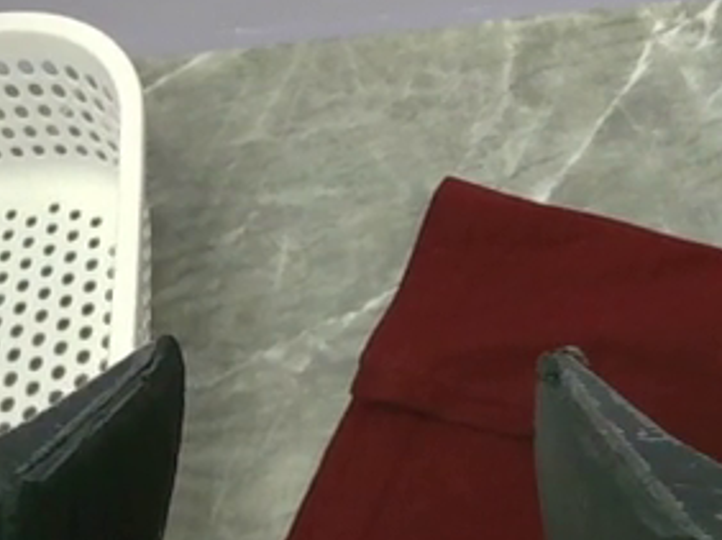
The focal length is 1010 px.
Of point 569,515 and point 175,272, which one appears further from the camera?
point 175,272

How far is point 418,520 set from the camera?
0.38 meters

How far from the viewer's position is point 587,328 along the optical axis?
1.323 ft

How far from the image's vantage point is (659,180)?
446mm

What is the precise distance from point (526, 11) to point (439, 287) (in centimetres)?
17.5

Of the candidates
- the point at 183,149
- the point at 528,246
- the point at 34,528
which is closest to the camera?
the point at 34,528

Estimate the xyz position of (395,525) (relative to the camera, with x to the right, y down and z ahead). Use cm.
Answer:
(1.3, 9.6, 37.7)

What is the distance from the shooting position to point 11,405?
1.399 ft

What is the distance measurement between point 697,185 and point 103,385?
0.37 m

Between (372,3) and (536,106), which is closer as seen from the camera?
(536,106)

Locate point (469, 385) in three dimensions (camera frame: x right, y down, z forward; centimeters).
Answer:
(4.3, 4.5, 39.7)

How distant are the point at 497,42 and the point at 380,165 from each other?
0.09 metres

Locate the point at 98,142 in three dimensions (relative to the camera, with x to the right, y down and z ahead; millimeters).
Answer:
(-121, -59, 468)

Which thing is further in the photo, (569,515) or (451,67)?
(451,67)

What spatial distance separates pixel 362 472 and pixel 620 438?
0.29 metres

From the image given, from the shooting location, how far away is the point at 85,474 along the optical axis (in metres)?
0.11

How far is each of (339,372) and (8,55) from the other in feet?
0.66

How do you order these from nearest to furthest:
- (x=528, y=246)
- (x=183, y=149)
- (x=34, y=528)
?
(x=34, y=528), (x=528, y=246), (x=183, y=149)

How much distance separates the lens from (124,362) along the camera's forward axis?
0.457 ft

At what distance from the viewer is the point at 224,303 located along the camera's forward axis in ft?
1.46

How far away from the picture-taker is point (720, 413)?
0.38m

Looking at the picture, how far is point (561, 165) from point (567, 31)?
8.4cm

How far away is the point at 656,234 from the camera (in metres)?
0.42
